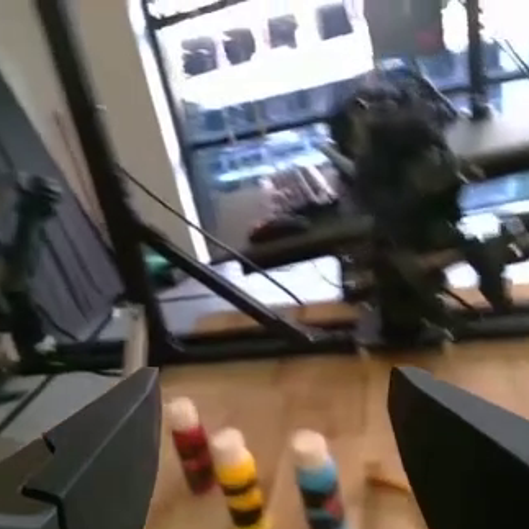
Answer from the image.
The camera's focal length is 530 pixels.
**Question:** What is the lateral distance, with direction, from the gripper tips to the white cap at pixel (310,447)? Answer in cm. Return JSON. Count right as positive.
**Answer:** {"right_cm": 4.8}

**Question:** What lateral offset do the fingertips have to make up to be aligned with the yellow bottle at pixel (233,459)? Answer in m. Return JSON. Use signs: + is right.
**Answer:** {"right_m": -0.013}

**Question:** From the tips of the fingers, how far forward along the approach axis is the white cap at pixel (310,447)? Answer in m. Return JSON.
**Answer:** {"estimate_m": 0.255}

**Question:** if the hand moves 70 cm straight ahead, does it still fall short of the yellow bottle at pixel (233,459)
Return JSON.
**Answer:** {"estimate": false}

